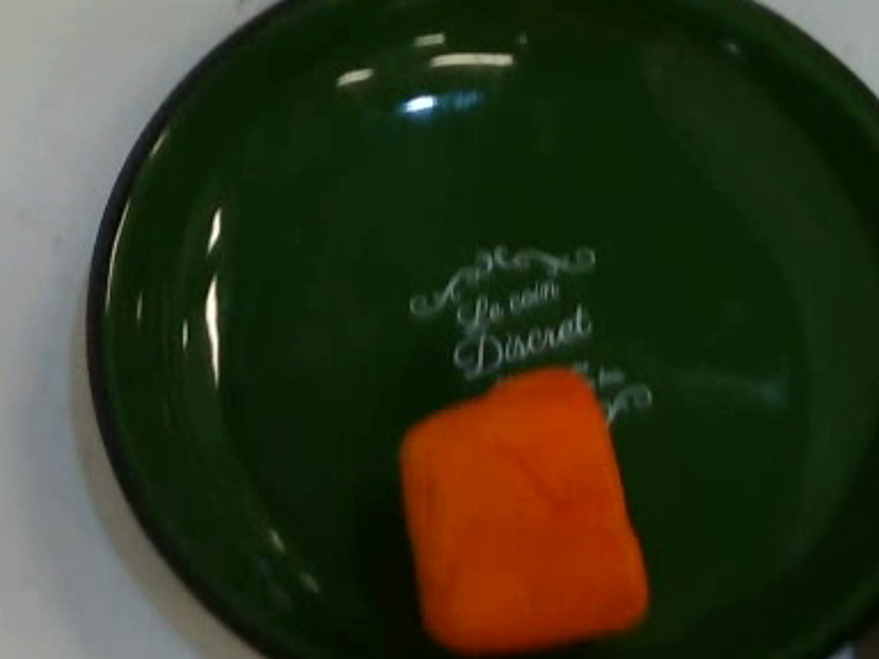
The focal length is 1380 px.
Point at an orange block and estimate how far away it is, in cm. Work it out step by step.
Position in the image: (525, 541)
Edges: (492, 386), (544, 649)
Apparent size = √((544 - 492)² + (649 - 386)²) = 268 px
Physical size ≈ 6.3 cm
Distance = focal length × physical size / apparent size = 1380 × 6.3 / 268 = 32.4 cm
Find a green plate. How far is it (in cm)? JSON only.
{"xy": [296, 314], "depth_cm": 38.7}
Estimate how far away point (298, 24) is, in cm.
39.1
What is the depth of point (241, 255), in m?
0.39
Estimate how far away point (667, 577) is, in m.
0.35
